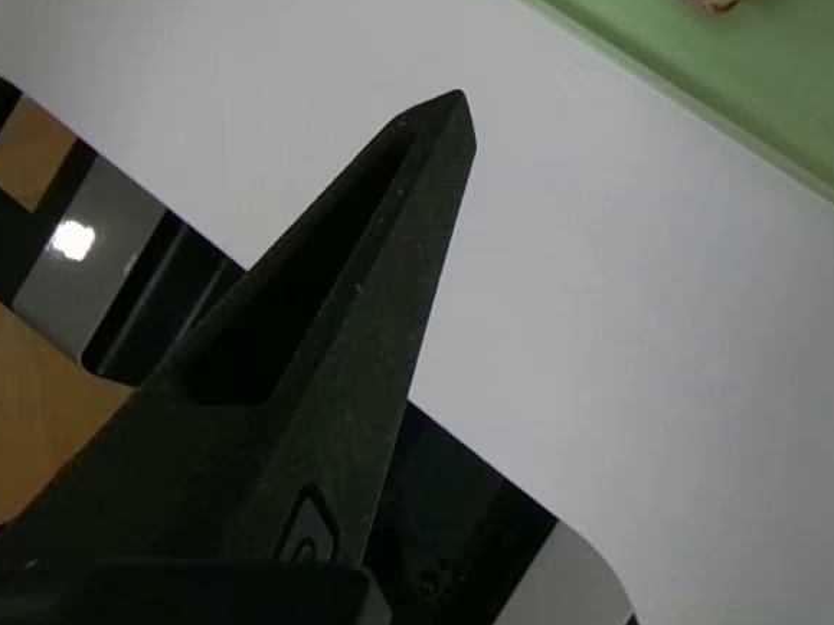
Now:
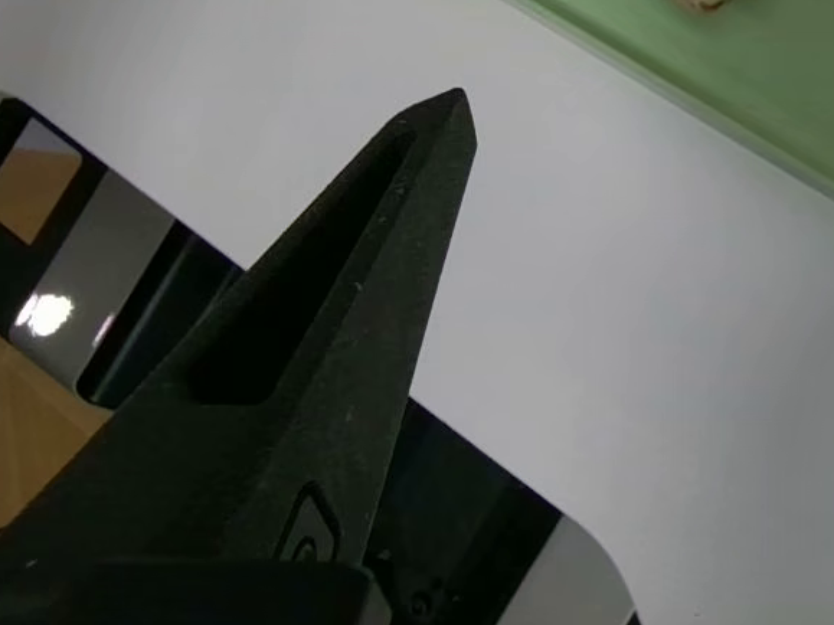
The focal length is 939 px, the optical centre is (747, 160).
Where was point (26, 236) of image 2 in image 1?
[28, 204]
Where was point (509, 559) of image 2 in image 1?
[515, 547]
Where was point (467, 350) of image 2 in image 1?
[468, 357]
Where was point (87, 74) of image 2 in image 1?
[75, 57]
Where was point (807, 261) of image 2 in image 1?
[821, 278]
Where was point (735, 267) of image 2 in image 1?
[746, 281]
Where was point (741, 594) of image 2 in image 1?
[747, 615]
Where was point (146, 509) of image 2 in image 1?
on the gripper
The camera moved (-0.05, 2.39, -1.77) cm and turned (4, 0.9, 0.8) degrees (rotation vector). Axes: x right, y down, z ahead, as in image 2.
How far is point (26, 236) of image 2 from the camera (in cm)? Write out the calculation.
In image 1: (28, 204)
Lens distortion: too large to triangulate
Depth by eye ≈ 51.5 cm
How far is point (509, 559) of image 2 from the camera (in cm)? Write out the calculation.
In image 1: (515, 547)
Lens distortion: small
With the camera's turn undone = (515, 547) rotated by (-4, -0.9, -0.8) degrees = (498, 631)
Parallax in y = 631 - 559 = 72 px
Pixels from centre = 631 - 160 = 471 px
Depth = (focal length · move down - pixels from centre · move ahead) / parallax = (939 · 2.39 - 471 · (-1.77)) / 72 = (2244.21 - (-833.67)) / 72 = 3077.88 / 72 = 42.7 cm
